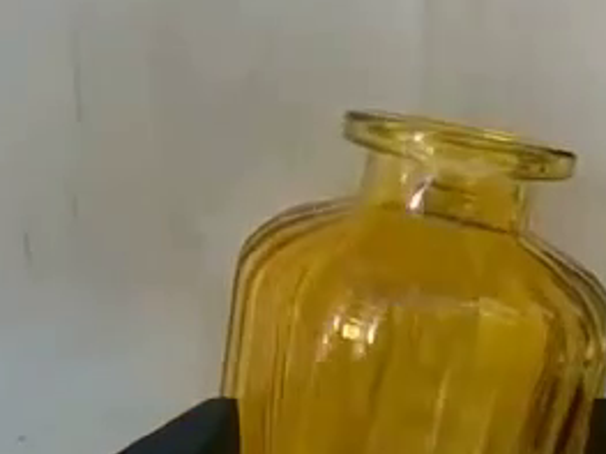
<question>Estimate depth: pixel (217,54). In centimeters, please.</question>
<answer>13.7 cm.</answer>
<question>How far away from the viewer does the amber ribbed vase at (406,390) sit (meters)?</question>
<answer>0.095 m.</answer>
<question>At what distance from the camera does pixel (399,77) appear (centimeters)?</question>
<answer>14.3 cm.</answer>
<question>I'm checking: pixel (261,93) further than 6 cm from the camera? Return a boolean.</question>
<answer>True</answer>
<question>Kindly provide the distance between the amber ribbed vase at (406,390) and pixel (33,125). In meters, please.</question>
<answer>0.082 m.</answer>
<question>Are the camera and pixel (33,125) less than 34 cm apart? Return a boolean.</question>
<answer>True</answer>
